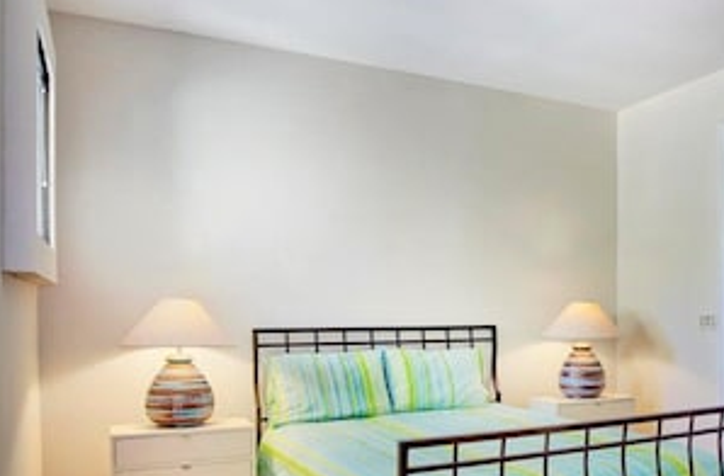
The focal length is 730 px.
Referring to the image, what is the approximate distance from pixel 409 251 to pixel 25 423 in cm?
221

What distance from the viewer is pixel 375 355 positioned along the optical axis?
4.09m

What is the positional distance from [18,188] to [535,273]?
3.20m

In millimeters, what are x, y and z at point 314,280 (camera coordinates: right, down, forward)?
(-239, 257, 4374)

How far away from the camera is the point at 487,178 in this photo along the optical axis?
4.84 metres

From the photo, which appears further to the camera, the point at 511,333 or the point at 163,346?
the point at 511,333

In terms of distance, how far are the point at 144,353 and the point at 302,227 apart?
1.07 meters

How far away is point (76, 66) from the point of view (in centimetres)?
411

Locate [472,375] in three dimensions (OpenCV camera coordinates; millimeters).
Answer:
(657, 807, 4175)

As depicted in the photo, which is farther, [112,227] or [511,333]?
[511,333]

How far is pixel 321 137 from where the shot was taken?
4472 mm

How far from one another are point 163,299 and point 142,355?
318 mm

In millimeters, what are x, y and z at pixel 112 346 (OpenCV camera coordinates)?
(-1207, 565, 4021)

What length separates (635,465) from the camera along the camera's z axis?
2546mm

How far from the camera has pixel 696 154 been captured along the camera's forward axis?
4.42 m

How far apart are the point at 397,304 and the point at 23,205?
229cm

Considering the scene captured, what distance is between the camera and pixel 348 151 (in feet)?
14.8

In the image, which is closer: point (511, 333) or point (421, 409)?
point (421, 409)

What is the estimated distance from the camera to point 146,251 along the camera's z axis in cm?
412

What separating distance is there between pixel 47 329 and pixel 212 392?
82 centimetres

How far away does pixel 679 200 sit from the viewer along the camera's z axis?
456cm
